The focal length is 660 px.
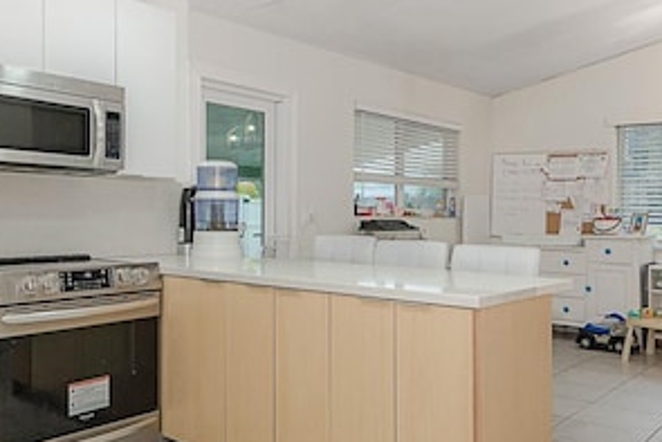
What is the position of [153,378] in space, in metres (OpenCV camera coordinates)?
(-0.83, 0.73, 3.03)

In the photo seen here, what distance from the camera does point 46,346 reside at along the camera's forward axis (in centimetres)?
260

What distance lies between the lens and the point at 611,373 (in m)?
4.92

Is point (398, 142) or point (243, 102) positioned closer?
point (243, 102)

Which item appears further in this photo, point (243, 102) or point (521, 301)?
point (243, 102)

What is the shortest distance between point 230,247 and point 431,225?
2913 millimetres

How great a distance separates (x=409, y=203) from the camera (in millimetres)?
5870

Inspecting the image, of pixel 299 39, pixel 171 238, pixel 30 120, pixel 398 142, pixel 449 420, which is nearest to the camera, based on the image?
pixel 449 420

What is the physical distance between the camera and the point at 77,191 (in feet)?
10.8

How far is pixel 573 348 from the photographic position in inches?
227

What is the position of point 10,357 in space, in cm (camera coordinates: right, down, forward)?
(-125, 53, 248)

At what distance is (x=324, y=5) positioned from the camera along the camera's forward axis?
4.02 m

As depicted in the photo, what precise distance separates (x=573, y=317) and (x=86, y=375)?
181 inches

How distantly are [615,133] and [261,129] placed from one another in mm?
3664

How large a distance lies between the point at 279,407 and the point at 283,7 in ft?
7.95

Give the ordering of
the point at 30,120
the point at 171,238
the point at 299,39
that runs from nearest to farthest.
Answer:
the point at 30,120
the point at 171,238
the point at 299,39

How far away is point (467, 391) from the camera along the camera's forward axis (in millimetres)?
2056

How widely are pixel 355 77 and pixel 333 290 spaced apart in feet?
9.88

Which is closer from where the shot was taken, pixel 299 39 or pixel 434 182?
pixel 299 39

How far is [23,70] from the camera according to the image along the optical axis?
2.65 m

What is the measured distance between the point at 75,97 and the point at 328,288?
142 centimetres

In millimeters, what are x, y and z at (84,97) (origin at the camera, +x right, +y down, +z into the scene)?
(-1099, -547, 2867)

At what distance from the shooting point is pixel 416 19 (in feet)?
14.7
